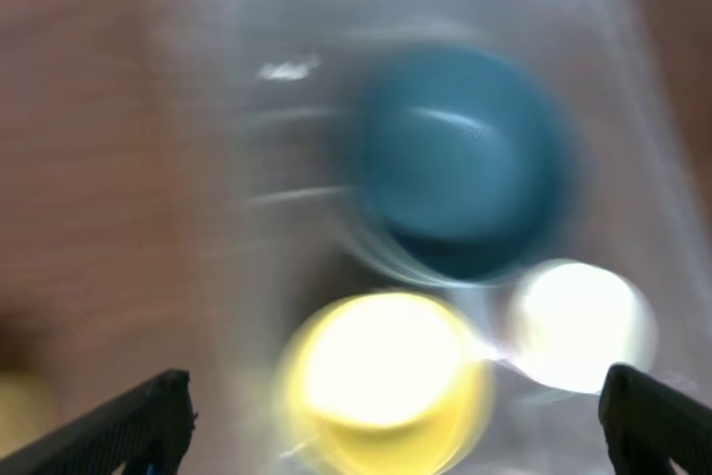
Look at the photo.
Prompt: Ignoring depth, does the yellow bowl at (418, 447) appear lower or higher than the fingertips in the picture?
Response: lower

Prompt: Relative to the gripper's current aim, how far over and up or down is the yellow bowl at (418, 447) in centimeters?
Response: right by 2.1; down by 18.4

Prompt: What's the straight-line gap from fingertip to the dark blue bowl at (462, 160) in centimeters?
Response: 28.5

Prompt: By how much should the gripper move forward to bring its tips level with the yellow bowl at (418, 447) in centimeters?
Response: 12.8

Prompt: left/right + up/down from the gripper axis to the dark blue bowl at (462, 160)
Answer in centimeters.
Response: right by 6.1; down by 2.6

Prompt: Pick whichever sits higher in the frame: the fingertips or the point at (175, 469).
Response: the fingertips

